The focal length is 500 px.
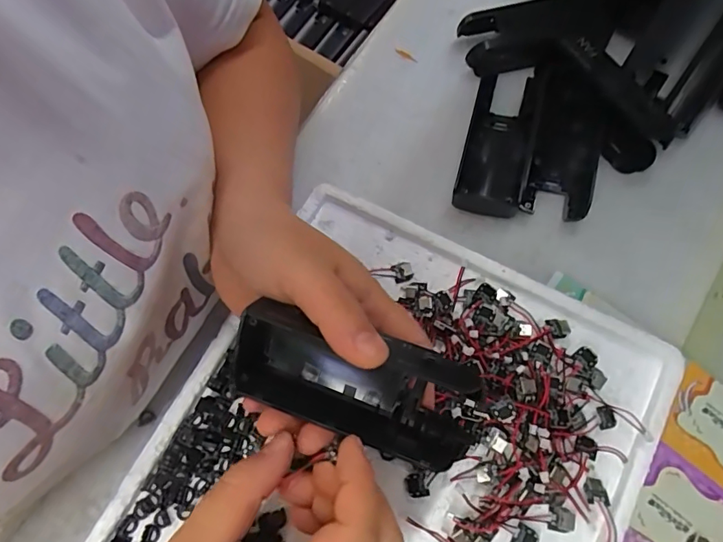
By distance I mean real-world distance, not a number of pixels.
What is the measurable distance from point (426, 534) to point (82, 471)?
21.1cm

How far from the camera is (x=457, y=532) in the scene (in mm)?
267

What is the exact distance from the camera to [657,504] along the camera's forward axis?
28.7 centimetres

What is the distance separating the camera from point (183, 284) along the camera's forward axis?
0.861ft

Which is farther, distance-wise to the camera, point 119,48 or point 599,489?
point 599,489

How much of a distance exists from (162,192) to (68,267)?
1.97 inches

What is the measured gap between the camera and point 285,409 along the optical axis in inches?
8.78

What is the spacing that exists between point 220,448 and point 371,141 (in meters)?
0.236

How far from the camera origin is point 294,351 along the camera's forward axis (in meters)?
0.242

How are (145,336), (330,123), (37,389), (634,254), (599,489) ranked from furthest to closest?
(330,123) → (634,254) → (599,489) → (145,336) → (37,389)

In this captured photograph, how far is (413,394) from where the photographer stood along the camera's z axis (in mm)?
231

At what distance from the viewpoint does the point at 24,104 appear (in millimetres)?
185

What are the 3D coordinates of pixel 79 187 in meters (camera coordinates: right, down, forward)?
(-0.116, -0.035, 0.204)

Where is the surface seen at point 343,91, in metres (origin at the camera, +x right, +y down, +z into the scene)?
(-0.014, -0.143, 0.393)

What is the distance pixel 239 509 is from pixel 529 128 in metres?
0.305

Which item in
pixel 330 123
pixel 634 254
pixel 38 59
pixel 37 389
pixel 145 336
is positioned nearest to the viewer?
pixel 38 59

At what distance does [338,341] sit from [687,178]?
29.9cm

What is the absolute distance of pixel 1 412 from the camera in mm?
193

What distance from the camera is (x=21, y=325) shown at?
199mm

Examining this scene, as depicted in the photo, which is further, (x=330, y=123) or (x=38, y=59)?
(x=330, y=123)

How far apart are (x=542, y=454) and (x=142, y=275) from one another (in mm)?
227

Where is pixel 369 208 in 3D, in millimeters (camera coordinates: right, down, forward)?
(6, -42, 332)

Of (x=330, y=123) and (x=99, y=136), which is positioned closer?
(x=99, y=136)
